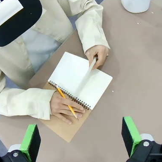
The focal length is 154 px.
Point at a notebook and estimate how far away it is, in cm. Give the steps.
Pixel: (79, 80)
Edges: (47, 81), (92, 110)
Size in pixels = √((92 - 47)² + (110 - 81)²) = 54 px
Physical size ≈ 20.5 cm
Depth = focal length × physical size / size in pixels = 154 × 20.5 / 54 = 58.5 cm
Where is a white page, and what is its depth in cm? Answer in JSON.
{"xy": [91, 65], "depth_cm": 52.8}
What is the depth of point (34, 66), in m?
0.674
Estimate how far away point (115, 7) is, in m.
0.650
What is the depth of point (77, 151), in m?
0.486
